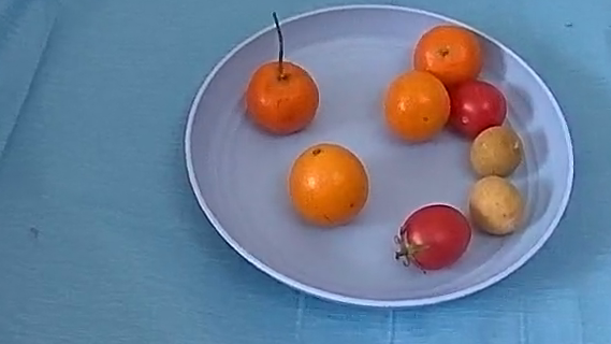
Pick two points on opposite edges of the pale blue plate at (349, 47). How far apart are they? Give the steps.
True span ≈ 19.0 cm
Edge pixels: (186, 156), (572, 156)
Span in the image = 572 - 186 = 386 px
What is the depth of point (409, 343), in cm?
33.8
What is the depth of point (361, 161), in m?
0.398
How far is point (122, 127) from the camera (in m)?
0.431
